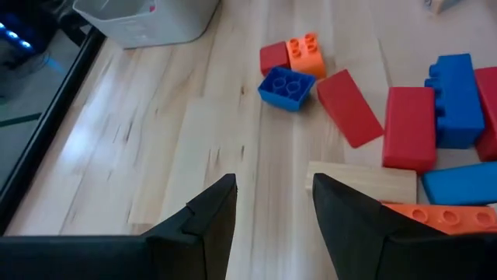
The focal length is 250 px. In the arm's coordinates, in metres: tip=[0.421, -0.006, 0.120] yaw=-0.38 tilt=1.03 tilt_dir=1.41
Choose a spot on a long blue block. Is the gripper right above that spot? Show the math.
Long blue block: pixel (453, 82)
Spot straight below the gripper: (311, 246)
Offset right in the image ≈ 0.121 m
Offset up in the image ≈ 0.091 m
Image right, in the arm's axes = (cos(yaw), sin(yaw)) = (cos(-0.38), sin(-0.38)) = (0.929, -0.371)
Image up, in the arm's axes = (-sin(yaw), cos(yaw)) = (0.371, 0.929)
Move = offset right × image right + offset up × image up = 0.121 × (0.929, -0.371) + 0.091 × (0.371, 0.929) = (0.146, 0.040) m
New position = tip + move = (0.421, -0.006) + (0.146, 0.040) = (0.567, 0.034) m
Length of the move = √(0.146² + 0.040²) = 0.151 m
Lined up (within 0.02 m)? 0.151 ≥ 0.02, so no
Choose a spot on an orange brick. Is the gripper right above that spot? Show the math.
Orange brick: pixel (303, 47)
Spot straight below the gripper: (311, 246)
Offset right in the image ≈ 0.024 m, ignoring height (the point only appears left of the landing spot because of the viewpoint)
Offset up in the image ≈ 0.184 m
Image right, in the arm's axes = (cos(yaw), sin(yaw)) = (cos(-0.38), sin(-0.38)) = (0.929, -0.371)
Image up, in the arm's axes = (-sin(yaw), cos(yaw)) = (0.371, 0.929)
Move = offset right × image right + offset up × image up = 0.024 × (0.929, -0.371) + 0.184 × (0.371, 0.929) = (0.091, 0.162) m
New position = tip + move = (0.421, -0.006) + (0.091, 0.162) = (0.512, 0.156) m
Length of the move = √(0.091² + 0.162²) = 0.186 m
Lined up (within 0.02 m)? 0.186 ≥ 0.02, so no
